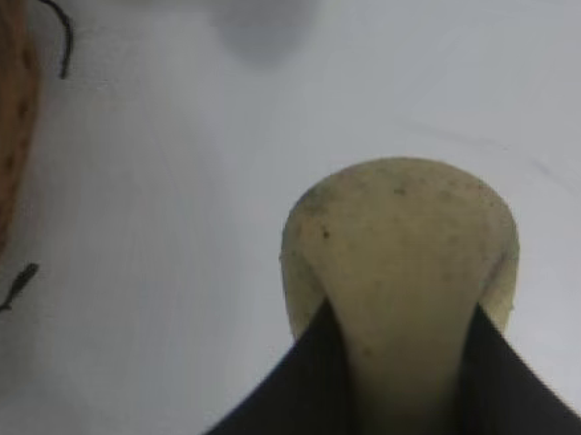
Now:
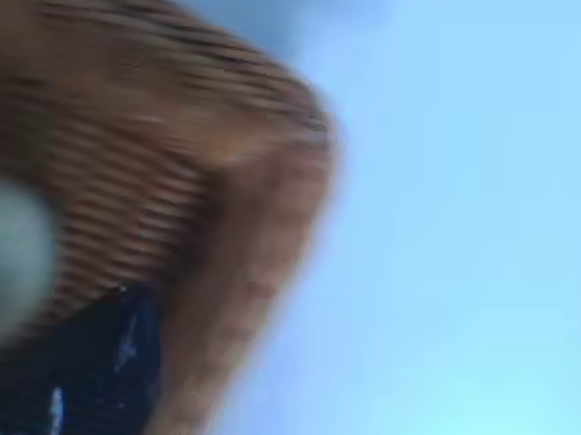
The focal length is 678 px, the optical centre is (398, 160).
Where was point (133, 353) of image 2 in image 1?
on the gripper
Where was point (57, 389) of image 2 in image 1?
on the gripper
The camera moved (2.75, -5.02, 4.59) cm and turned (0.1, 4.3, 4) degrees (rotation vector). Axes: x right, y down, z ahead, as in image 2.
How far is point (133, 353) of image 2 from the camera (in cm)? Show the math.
Match in image 1: it moves with the camera, so can't triangulate
Estimated depth ~ 10.9 cm
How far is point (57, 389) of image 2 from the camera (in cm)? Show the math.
Match in image 1: it moves with the camera, so can't triangulate
Estimated depth ~ 8.8 cm
